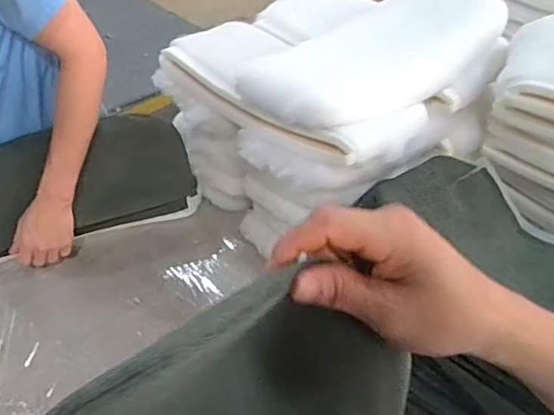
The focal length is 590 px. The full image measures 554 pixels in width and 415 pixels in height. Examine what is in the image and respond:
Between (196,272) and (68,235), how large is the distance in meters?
0.24

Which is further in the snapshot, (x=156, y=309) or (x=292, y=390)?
(x=156, y=309)

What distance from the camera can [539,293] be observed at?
78.0 centimetres

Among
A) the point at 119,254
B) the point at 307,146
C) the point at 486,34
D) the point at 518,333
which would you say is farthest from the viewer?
the point at 119,254

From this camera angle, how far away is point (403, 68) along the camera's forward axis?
3.318 feet

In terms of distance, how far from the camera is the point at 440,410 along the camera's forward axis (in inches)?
29.93

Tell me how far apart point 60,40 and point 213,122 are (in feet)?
0.90

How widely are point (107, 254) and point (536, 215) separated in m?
0.79

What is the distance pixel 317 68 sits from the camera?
103.3 centimetres

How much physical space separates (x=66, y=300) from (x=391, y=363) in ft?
2.55

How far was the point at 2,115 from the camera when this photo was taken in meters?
1.00

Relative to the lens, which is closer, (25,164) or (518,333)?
(518,333)

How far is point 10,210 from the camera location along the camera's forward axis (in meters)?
1.01

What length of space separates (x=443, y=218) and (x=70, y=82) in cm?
62.3

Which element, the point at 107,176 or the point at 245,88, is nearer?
the point at 245,88

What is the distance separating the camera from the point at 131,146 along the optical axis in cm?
106.4

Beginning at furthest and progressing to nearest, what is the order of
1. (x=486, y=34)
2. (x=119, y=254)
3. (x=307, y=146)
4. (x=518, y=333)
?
(x=119, y=254)
(x=486, y=34)
(x=307, y=146)
(x=518, y=333)

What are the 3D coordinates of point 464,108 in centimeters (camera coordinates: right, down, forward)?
(31.0, -16.3, 98.4)

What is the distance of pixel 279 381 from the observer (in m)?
0.36

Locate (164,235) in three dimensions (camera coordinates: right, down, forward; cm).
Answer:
(-22.3, 5.6, 116.1)

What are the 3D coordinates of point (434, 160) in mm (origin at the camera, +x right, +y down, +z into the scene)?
(236, -70, 891)

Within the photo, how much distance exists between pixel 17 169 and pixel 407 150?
64.9 cm

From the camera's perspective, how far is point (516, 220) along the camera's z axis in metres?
0.91
